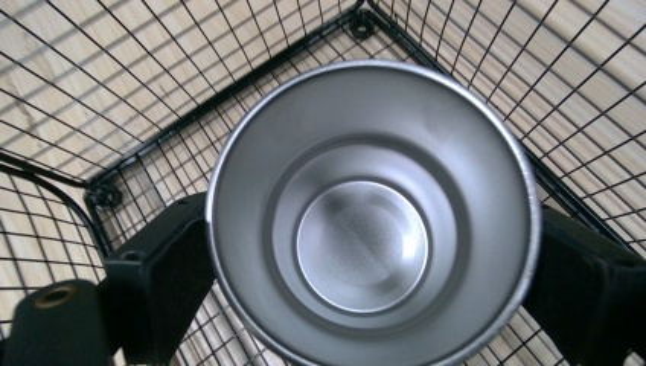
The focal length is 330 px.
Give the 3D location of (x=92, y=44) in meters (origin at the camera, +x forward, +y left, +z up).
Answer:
(0.228, 0.160, 0.096)

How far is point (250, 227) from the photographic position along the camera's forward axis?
0.08 metres

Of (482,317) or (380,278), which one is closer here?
(482,317)

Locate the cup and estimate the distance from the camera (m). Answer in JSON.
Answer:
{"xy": [374, 209], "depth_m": 0.104}

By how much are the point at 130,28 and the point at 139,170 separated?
0.11 m

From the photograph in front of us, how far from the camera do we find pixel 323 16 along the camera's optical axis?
0.21 meters

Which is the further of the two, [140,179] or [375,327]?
[140,179]

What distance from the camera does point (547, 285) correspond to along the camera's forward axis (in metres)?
0.07

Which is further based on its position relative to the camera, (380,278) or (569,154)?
(569,154)

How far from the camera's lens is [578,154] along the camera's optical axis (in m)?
0.17

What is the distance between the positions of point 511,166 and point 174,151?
0.579 feet

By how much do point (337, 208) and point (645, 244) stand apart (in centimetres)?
15.2

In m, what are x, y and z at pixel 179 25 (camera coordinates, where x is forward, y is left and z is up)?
(0.225, 0.098, 0.108)

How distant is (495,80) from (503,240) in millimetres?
143

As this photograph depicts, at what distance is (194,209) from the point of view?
0.237 feet

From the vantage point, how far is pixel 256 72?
0.657 feet

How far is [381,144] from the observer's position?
97 millimetres

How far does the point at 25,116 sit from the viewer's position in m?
0.21
